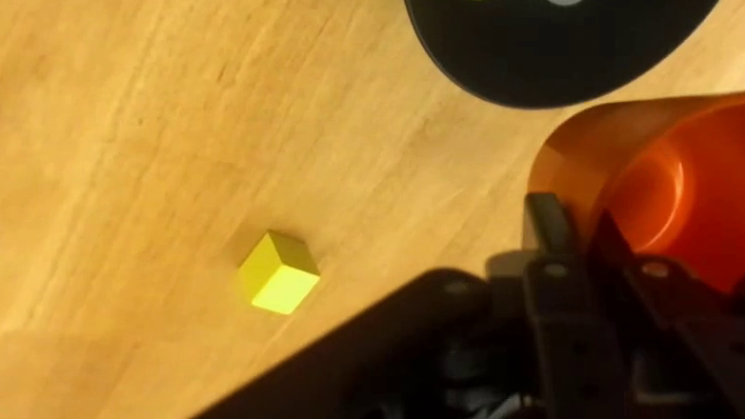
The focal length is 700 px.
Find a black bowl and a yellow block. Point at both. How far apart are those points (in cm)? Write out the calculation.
Black bowl: pixel (531, 53), depth ≈ 37.3 cm
Yellow block: pixel (276, 275), depth ≈ 41.1 cm
Difference in the image plane ≈ 19.1 cm
Depth difference = 41.1 − 37.3 = 3.8 cm
Distance = √(difference in the image plane² + depth difference²) = √(19.1² + 3.8²) = 19.5 cm
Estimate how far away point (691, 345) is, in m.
0.100
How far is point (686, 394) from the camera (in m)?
0.100
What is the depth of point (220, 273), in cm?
43.2
